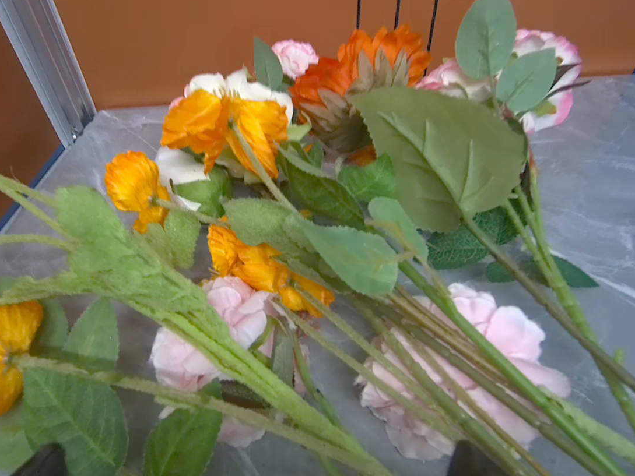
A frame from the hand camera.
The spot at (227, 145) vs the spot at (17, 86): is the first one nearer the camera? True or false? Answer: True
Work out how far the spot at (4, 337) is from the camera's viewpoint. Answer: 15.4 centimetres
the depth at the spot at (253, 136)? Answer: 21.2 centimetres
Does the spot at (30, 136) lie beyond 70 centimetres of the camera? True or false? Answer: False
